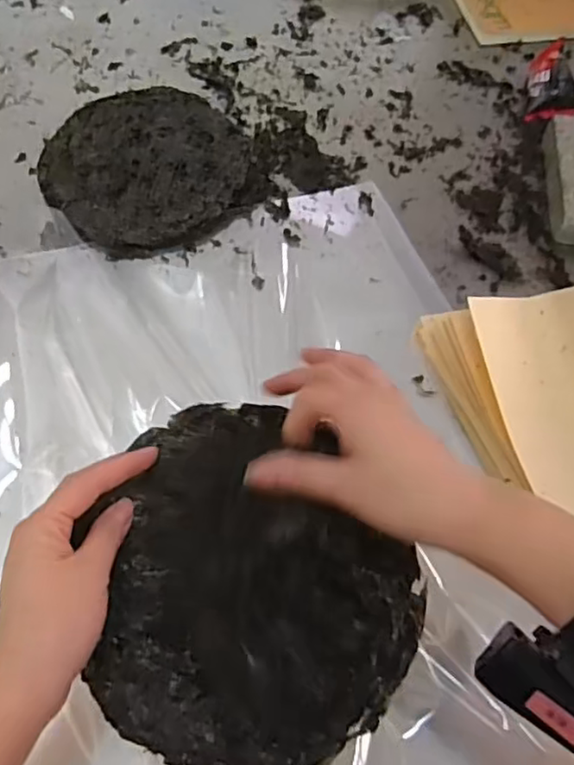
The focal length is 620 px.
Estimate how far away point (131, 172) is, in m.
0.606
